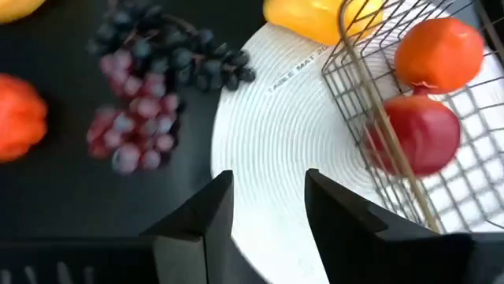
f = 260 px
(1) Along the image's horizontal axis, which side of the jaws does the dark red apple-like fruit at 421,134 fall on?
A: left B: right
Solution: B: right
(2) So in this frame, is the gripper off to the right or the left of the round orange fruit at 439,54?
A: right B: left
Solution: B: left
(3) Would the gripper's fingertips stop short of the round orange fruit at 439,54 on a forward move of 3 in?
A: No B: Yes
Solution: B: Yes
